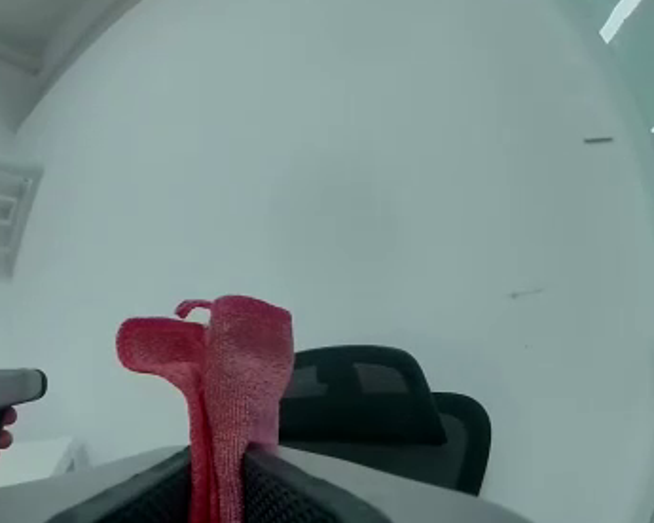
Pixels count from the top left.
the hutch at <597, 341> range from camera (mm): no hutch in view
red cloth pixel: <218, 446>
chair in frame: yes
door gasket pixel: not in this picture
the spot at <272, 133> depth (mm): 689
